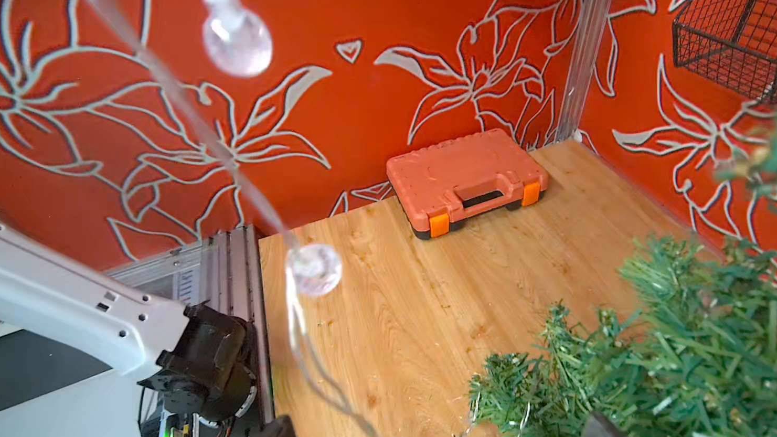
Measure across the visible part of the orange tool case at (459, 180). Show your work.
Physical size ≈ 26.9 cm
Edge pixels: (400, 202), (530, 156)
Size in pixels = √((530 − 400)² + (202 − 156)²) = 138 px
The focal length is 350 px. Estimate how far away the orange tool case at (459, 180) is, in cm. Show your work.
Distance = focal length × physical size ÷ size in pixels = 350 × 26.9 ÷ 138 = 68.2 cm
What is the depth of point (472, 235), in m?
0.636
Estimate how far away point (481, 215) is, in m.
0.668
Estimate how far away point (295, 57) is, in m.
0.538
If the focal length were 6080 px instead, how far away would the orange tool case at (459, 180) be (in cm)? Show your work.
Distance = focal length × physical size ÷ size in pixels = 6080 × 26.9 ÷ 138 = 1185.2 cm
